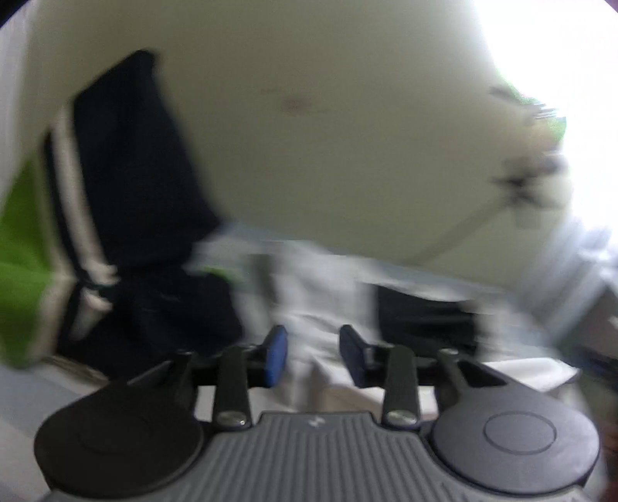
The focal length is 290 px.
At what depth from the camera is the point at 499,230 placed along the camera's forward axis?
2.011 ft

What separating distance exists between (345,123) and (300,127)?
0.252 ft

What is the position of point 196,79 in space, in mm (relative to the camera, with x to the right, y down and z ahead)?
(-186, -296, 370)

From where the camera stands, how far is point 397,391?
0.070 m

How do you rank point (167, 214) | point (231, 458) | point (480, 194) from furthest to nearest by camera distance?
point (480, 194) > point (167, 214) > point (231, 458)

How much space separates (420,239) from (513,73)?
43.5 centimetres

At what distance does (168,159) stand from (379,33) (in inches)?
14.81

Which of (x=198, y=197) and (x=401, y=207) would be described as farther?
(x=401, y=207)

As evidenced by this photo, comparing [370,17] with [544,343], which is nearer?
[370,17]

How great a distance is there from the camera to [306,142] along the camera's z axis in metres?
0.464

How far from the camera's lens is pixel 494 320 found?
0.599m

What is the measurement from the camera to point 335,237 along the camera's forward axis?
0.584m

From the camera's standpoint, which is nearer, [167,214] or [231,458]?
[231,458]

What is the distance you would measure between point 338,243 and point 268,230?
0.476 feet

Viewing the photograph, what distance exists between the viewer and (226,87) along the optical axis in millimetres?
390

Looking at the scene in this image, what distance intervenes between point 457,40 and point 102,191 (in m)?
0.574

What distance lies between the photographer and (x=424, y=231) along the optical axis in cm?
59.7

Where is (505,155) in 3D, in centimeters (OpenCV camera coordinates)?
(41.7, -23.2, 49.0)

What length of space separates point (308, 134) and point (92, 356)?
1.447 ft

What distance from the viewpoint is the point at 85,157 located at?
0.178 metres

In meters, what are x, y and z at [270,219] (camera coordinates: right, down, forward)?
(-0.078, -0.084, 0.548)

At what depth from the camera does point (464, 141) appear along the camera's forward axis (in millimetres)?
474

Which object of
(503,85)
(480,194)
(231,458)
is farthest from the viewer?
(480,194)
